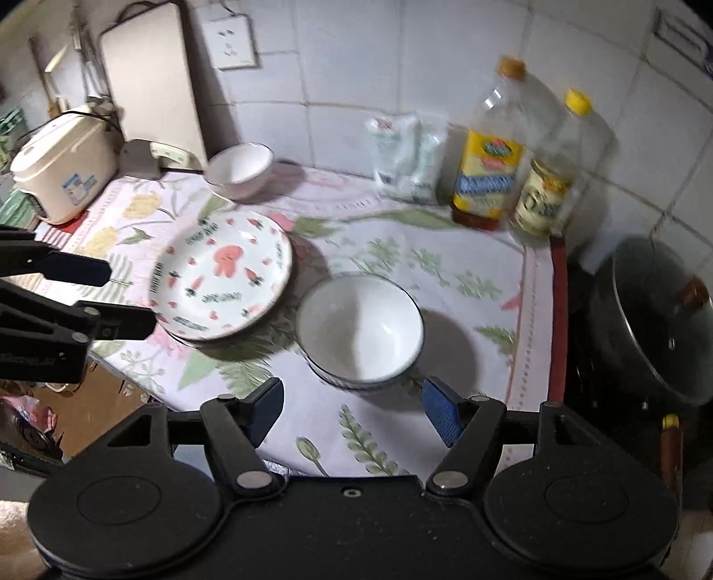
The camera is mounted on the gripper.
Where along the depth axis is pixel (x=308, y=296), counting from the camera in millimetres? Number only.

318

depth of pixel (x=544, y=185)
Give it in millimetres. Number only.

355

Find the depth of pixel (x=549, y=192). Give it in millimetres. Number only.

356

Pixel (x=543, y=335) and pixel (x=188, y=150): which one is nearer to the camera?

pixel (x=543, y=335)

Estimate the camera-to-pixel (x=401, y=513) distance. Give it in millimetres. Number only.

50

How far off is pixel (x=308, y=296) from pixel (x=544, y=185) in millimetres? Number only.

328

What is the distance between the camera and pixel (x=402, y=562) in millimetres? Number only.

38

